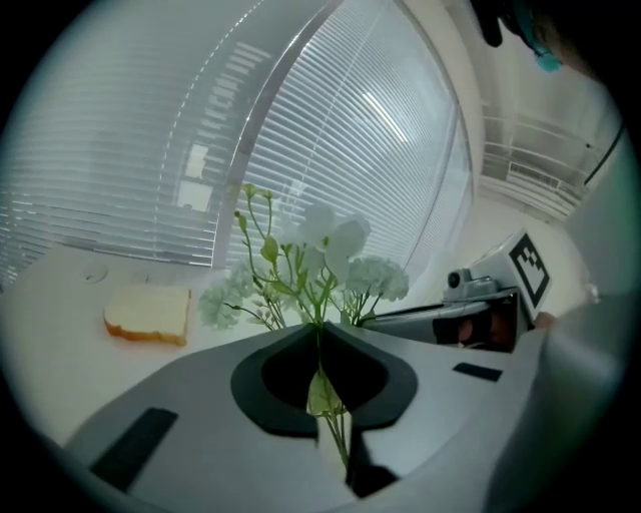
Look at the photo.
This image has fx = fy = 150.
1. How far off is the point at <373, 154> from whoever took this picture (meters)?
About 0.463m.
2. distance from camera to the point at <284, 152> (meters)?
It's 0.326m away.
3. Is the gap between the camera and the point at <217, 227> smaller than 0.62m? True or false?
True
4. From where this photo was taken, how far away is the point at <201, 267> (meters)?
0.313m.
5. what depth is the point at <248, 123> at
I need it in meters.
Roughly 0.252m from the viewpoint.
